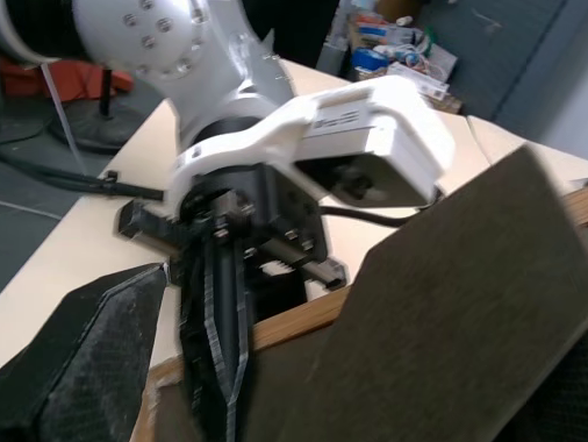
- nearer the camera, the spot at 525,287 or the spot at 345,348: The spot at 525,287.
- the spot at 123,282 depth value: 8 centimetres.
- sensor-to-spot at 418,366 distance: 8 centimetres.
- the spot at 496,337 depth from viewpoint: 7 centimetres.
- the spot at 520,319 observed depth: 6 centimetres.
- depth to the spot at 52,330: 7 centimetres.
